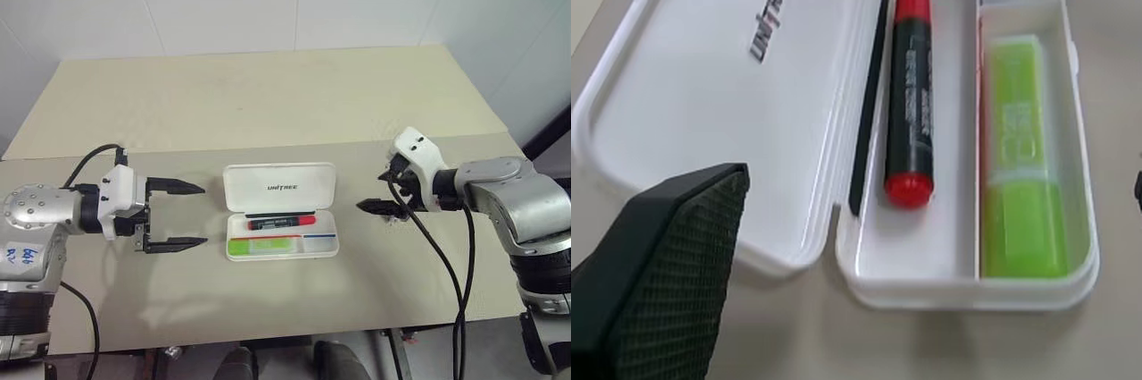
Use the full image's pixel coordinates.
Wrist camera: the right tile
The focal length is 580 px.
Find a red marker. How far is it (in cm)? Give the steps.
Location: (909, 93)
Opposite edges: (890, 95), (931, 95)
Span in the image = 931 - 890 = 41 px
Real span ≈ 1.8 cm
Distance = focal length · real span / span in the image = 580 · 1.8 / 41 = 25.5 cm
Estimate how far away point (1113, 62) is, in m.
0.255
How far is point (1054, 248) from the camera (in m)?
0.199
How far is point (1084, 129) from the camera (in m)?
0.237
